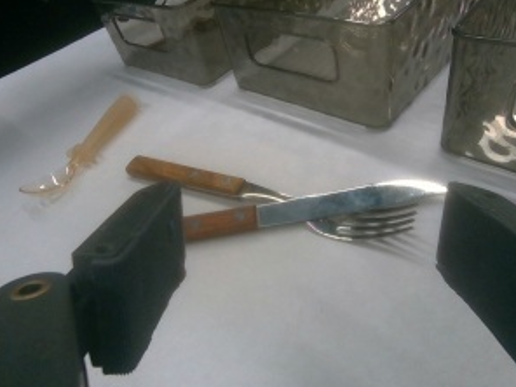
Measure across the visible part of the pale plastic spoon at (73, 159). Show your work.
Physical size: about 11.2 cm
Endpoints: (37, 192), (137, 103)
Size in pixels = sqrt((137 - 37)^2 + (192 - 103)^2) = 134 px
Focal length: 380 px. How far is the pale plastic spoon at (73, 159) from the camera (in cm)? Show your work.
Distance from the camera = focal length * physical size / size in pixels = 380 * 11.2 / 134 = 31.8 cm
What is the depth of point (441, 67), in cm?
29.7
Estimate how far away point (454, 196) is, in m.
0.09
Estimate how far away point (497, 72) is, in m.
0.18
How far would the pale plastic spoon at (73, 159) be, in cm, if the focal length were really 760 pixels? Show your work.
Distance from the camera = focal length * physical size / size in pixels = 760 * 11.2 / 134 = 63.5 cm
